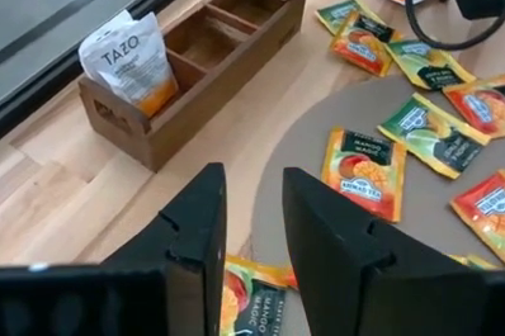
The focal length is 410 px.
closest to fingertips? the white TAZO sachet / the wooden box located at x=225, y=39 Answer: The white TAZO sachet
